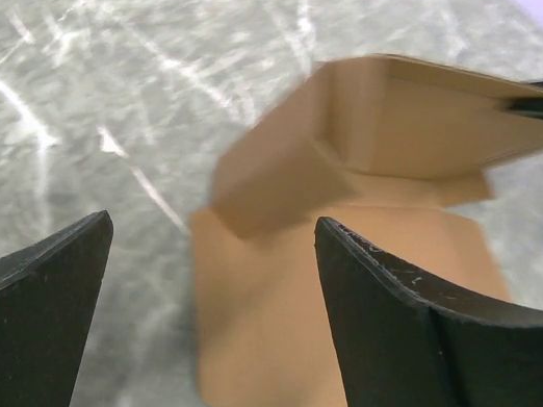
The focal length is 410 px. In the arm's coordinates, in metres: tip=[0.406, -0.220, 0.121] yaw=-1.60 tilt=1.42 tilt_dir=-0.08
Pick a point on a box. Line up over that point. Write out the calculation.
Box: at (382, 142)
Spot straight below the gripper: (163, 294)
Gap right in the picture ≈ 0.117 m
Gap up in the picture ≈ 0.086 m
Picture right, in the arm's axes = (cos(yaw), sin(yaw)) = (cos(-1.60), sin(-1.60)) = (-0.029, -1.000)
Picture up, in the arm's axes = (-sin(yaw), cos(yaw)) = (1.000, -0.029)
Move = gap right × picture right + gap up × picture up = 0.117 × (-0.029, -1.000) + 0.086 × (1.000, -0.029) = (0.083, -0.119) m
Target = tip + move = (0.406, -0.220) + (0.083, -0.119) = (0.489, -0.339) m
Length of the move = √(0.083² + (-0.119)²) = 0.145 m
Lined up before moving (within 0.02 m)? 0.145 ≥ 0.02, so no
